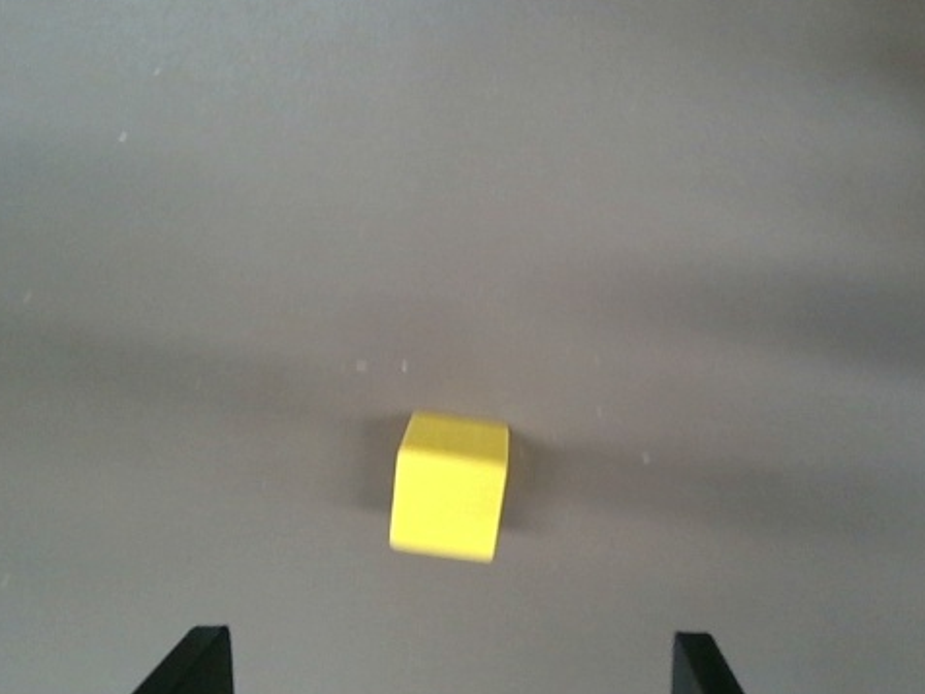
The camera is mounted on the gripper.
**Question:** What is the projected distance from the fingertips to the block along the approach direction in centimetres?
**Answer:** 17.9 centimetres.

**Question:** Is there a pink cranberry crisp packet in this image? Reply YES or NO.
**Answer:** NO.

